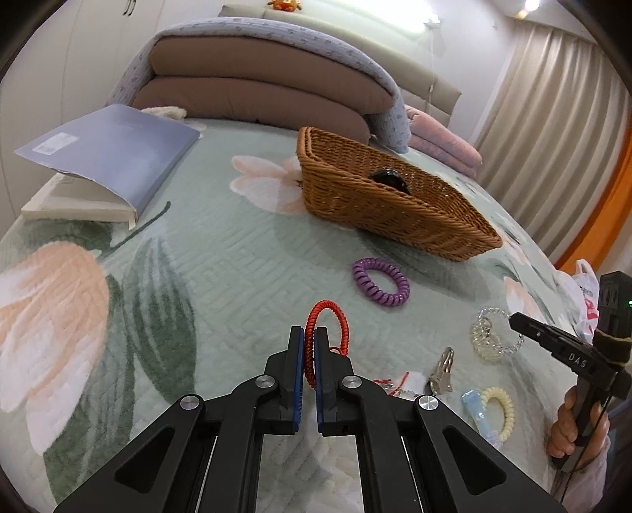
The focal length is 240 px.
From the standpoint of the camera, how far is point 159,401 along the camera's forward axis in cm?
9.5

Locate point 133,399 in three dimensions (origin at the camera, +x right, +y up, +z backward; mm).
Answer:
(-93, -68, -89)

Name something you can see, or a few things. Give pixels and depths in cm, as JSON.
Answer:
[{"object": "wicker basket", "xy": [379, 205], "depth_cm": 22.3}]

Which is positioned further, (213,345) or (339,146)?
(339,146)

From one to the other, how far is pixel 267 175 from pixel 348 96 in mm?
404

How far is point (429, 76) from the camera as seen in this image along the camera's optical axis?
123.8cm

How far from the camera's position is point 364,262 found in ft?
0.692

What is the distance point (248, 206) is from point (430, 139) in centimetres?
129.0

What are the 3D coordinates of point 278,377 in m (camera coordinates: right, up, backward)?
(-0.012, -0.040, -0.085)

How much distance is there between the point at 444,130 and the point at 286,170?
1.255 metres

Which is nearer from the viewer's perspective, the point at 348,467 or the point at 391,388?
the point at 348,467

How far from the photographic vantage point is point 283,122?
0.504 m

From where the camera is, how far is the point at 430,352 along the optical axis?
17.2 centimetres

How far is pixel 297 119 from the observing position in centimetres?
50.2

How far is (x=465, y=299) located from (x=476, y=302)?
0.024 m

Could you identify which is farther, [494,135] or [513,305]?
[494,135]

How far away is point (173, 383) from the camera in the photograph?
104 millimetres

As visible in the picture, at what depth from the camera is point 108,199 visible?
15.5 cm
